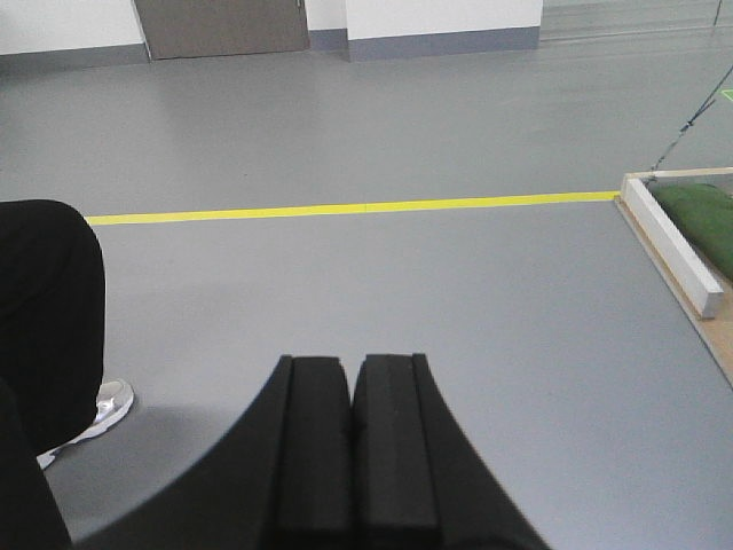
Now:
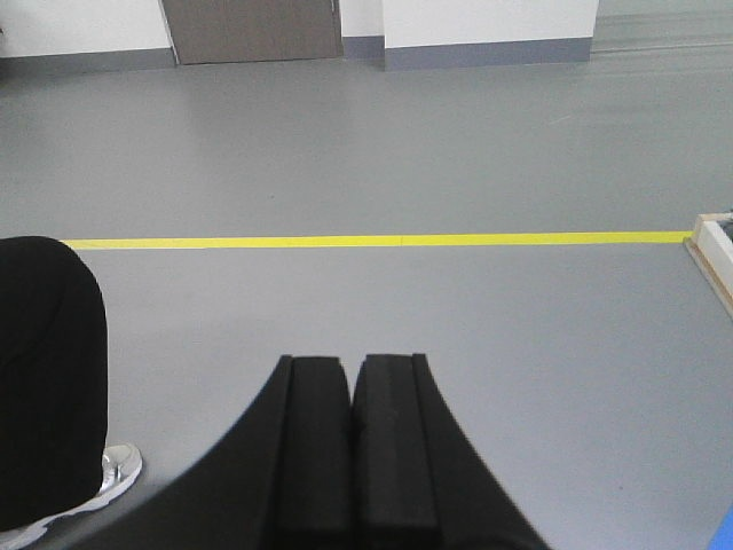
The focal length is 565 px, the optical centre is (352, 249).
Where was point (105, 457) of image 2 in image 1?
[100, 392]
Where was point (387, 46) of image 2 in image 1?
[350, 38]
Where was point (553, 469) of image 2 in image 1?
[493, 382]
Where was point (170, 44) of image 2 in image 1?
[142, 40]
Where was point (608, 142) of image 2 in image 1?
[552, 119]
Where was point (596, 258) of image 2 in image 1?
[536, 216]
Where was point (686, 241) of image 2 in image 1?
[615, 198]
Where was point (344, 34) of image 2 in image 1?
[310, 28]
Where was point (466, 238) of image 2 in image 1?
[423, 204]
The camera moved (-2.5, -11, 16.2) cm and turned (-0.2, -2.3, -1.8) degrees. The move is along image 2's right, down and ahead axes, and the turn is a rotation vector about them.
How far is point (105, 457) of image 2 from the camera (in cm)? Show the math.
In image 1: (100, 392)
Lens distortion: small
With the camera's turn undone = (100, 392) rotated by (0.2, 2.3, 1.8) degrees = (123, 380)
Shift in y = 380 − 457 = -77 px
Pixels from centre = 380 − 249 = 131 px
Depth = (focal length × move down − pixels from centre × move ahead) ÷ shift = (565 × (-11) − 131 × 16.2) ÷ (-77) = (-6215 − 2122.2) ÷ (-77) = -8337.2 ÷ (-77) = 108.3 cm
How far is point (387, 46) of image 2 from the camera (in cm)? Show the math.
In image 1: (350, 38)
Lens distortion: small
With the camera's turn undone = (350, 38) rotated by (0.2, 2.3, 1.8) degrees = (379, 36)
Shift in y = 36 − 46 = -10 px
Pixels from centre = 36 − 249 = -213 px
Depth = (focal length × move down − pixels from centre × move ahead) ÷ shift = (565 × (-11) − (-213) × 16.2) ÷ (-10) = (-6215 − (-3450.6)) ÷ (-10) = -2764.4 ÷ (-10) = 276.4 cm
